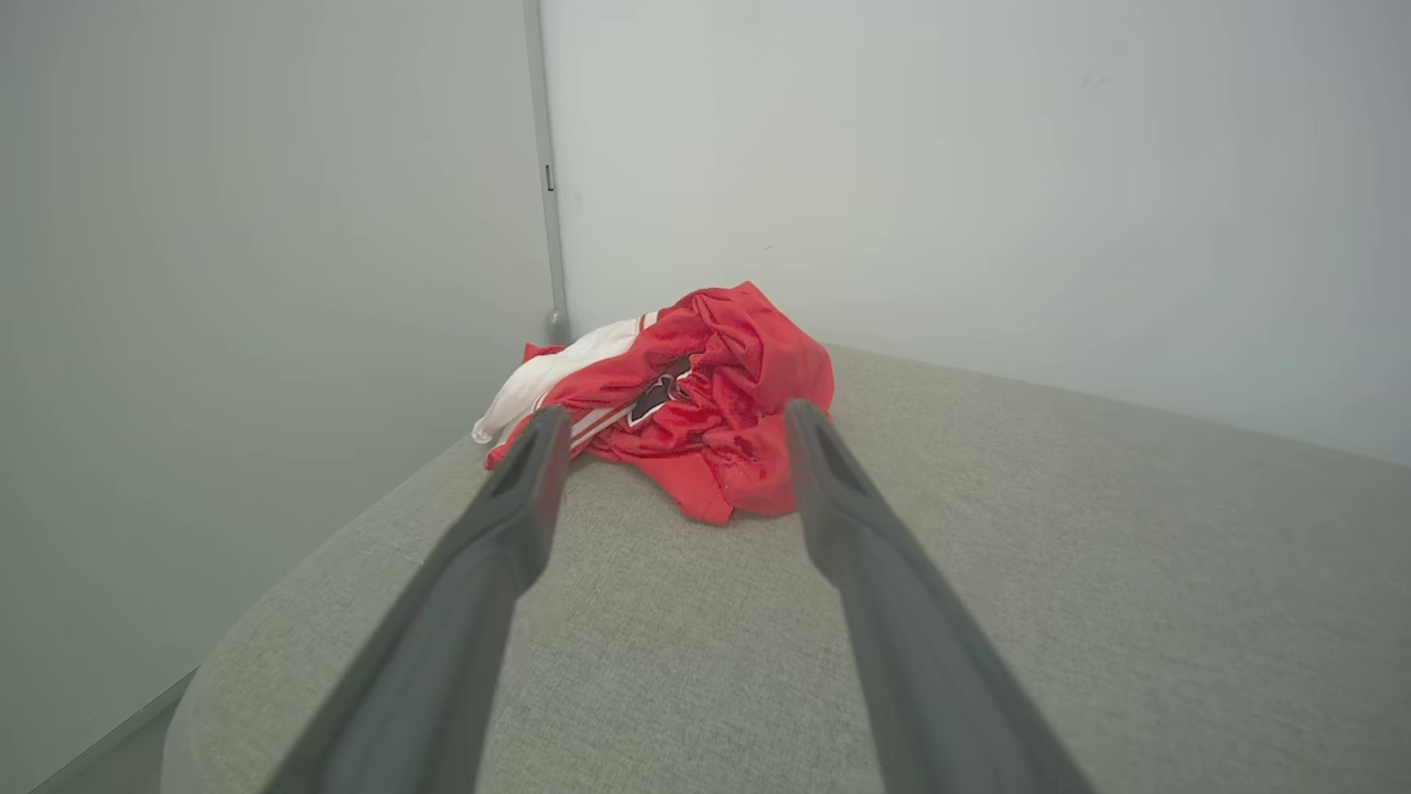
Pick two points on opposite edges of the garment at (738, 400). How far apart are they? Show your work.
Actual size ≈ 13.3 cm
Opposite edges: (641, 469), (818, 345)
Size in pixels = √((818 - 641)² + (469 - 345)²) = 216 px
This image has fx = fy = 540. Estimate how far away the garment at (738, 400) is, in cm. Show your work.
Distance = focal length · actual size / size in pixels = 540 · 13.3 / 216 = 33.2 cm
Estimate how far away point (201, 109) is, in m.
0.429
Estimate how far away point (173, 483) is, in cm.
47.5
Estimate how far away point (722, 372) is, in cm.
32.9
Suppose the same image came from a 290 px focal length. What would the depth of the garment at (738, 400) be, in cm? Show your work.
Distance = focal length · actual size / size in pixels = 290 · 13.3 / 216 = 17.9 cm
